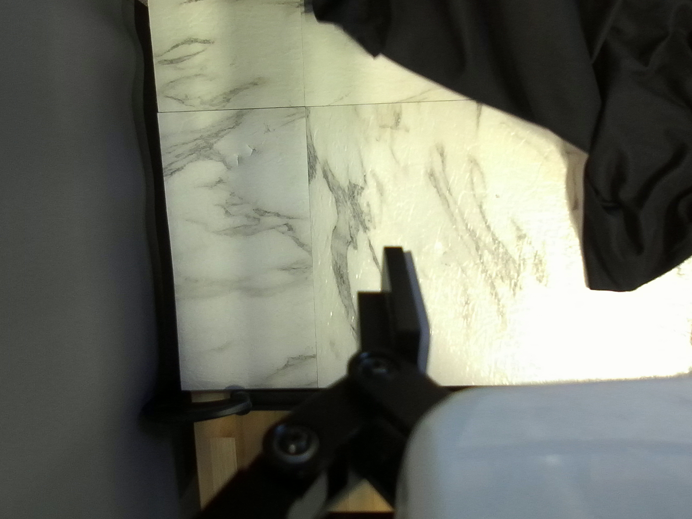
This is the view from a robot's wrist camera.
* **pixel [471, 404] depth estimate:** 8 centimeters.
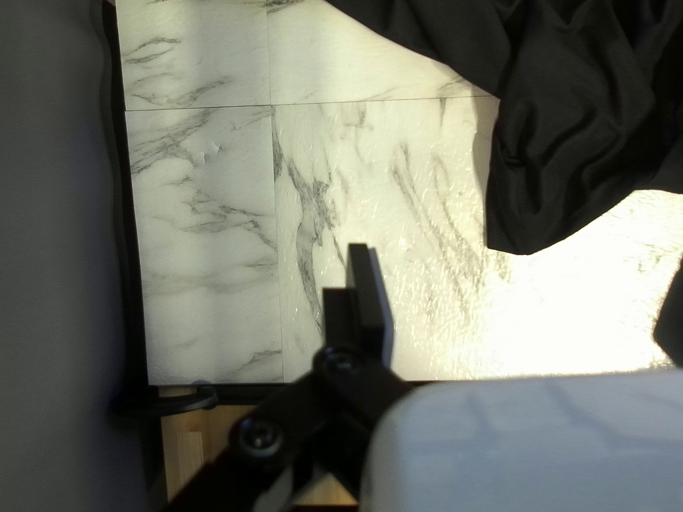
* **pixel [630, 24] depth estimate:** 51 centimeters.
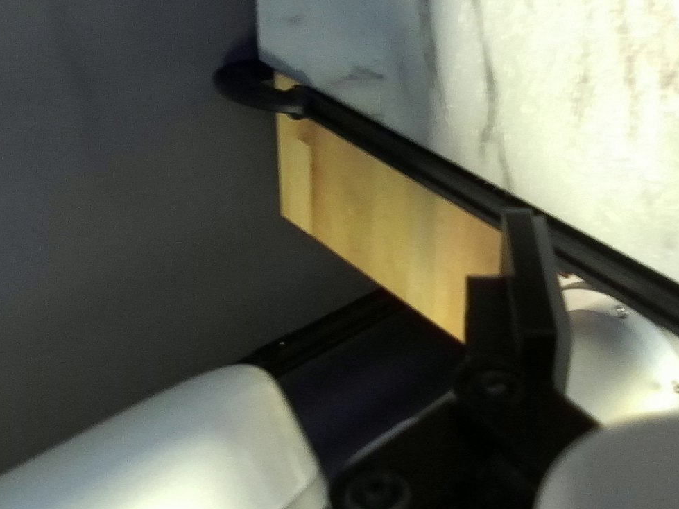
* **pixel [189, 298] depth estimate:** 79 centimeters.
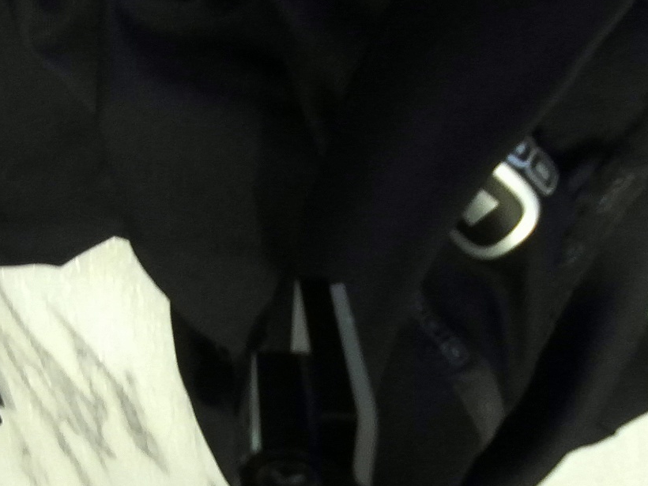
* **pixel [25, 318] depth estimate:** 37 centimeters.
